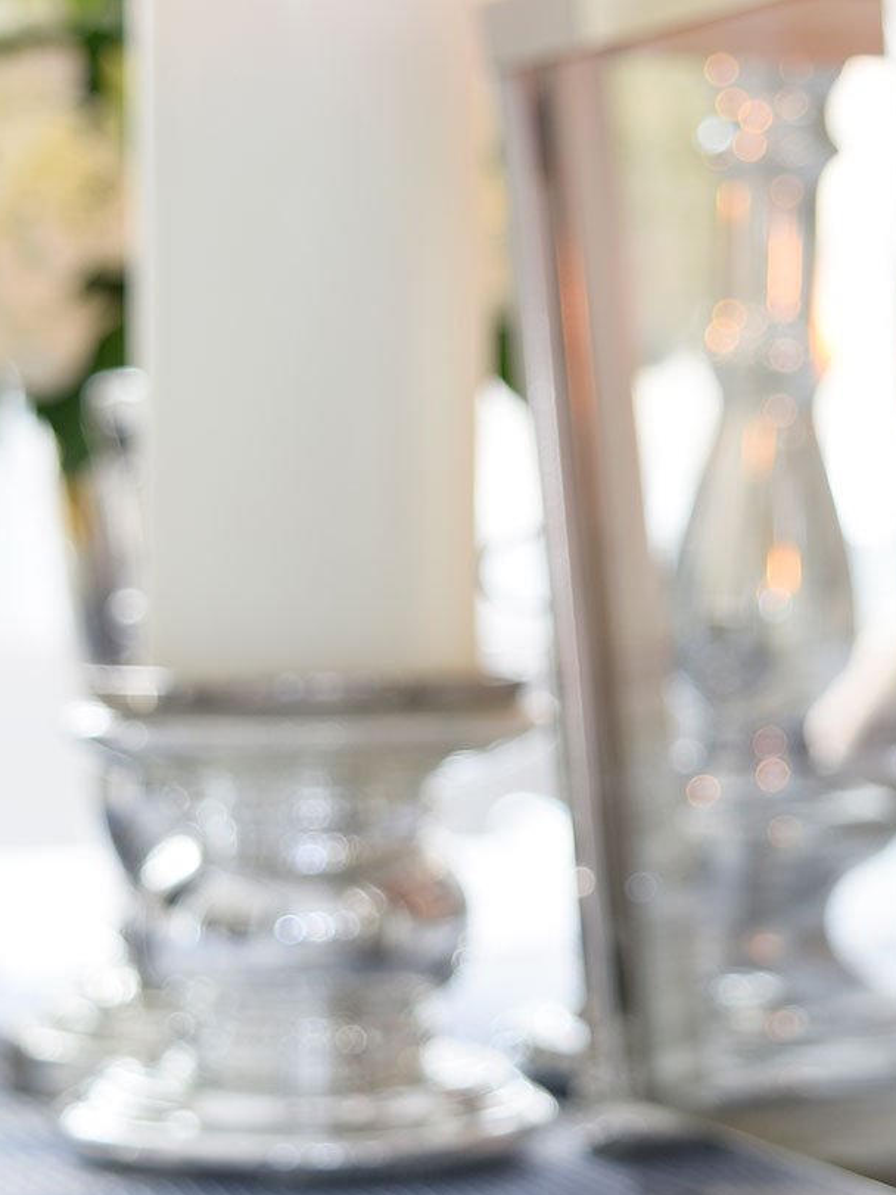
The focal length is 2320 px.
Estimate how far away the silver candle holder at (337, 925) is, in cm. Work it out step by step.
Endpoints: (309, 689), (306, 1173)
Actual size ≈ 11.0 cm
Size in pixels = √((309 - 306)² + (1173 - 689)²) = 484 px
Depth = focal length · actual size / size in pixels = 2320 · 11.0 / 484 = 52.7 cm
